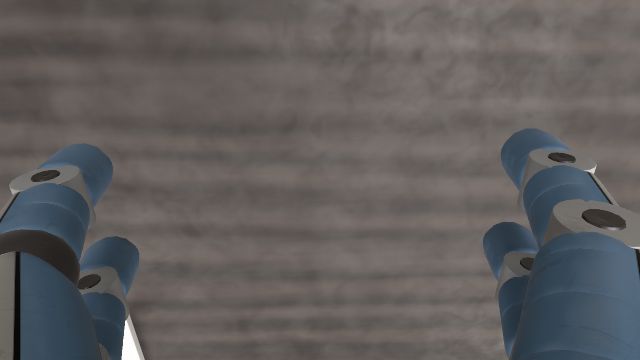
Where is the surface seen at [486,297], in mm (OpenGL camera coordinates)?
(222, -157, -499)

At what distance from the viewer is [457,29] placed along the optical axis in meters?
0.350

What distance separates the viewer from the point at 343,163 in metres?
0.407

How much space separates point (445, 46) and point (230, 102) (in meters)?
0.216

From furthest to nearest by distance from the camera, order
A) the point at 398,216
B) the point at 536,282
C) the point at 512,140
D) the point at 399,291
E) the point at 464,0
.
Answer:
1. the point at 399,291
2. the point at 398,216
3. the point at 464,0
4. the point at 512,140
5. the point at 536,282

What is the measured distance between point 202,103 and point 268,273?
0.223 metres

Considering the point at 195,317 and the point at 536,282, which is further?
the point at 195,317

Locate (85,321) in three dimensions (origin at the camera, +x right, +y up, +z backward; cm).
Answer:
(-3.8, -2.3, -6.1)

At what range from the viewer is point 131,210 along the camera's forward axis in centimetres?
42.5

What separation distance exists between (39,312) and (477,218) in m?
0.451

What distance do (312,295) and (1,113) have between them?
394 mm

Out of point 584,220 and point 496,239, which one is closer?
point 584,220

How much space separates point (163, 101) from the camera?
371 millimetres

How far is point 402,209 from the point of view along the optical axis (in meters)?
0.435

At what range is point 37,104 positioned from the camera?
0.369 metres

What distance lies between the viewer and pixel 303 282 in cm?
47.9

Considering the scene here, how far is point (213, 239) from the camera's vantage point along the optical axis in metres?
0.445

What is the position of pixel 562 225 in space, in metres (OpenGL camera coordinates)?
(0.047, -0.009, -0.073)

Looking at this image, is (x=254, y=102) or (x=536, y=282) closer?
(x=536, y=282)

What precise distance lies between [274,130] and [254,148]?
0.030 meters

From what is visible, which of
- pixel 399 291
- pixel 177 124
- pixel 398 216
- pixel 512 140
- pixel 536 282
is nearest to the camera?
pixel 536 282

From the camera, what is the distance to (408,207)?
43.4 centimetres

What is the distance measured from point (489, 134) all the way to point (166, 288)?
1.400ft
